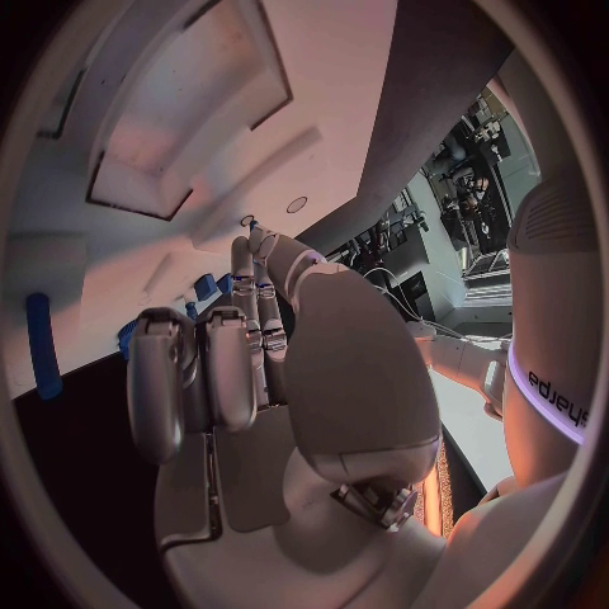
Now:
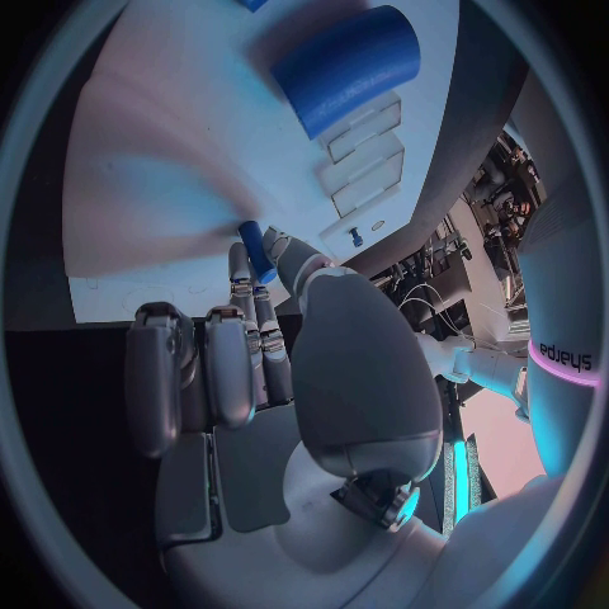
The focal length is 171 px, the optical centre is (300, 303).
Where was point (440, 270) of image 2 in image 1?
[397, 243]
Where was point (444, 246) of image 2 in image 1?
[401, 219]
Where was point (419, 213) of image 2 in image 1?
[368, 186]
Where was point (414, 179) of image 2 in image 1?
[355, 121]
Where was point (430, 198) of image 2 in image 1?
[386, 162]
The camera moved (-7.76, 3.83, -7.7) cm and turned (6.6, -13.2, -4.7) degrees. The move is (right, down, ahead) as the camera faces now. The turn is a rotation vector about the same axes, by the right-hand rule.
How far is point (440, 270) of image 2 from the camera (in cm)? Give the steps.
Match in image 1: (397, 243)
Lens distortion: too large to triangulate
Estimated depth: about 123.0 cm
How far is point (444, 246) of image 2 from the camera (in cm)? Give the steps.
Match in image 1: (401, 219)
Lens distortion: too large to triangulate
Estimated depth: about 116.0 cm
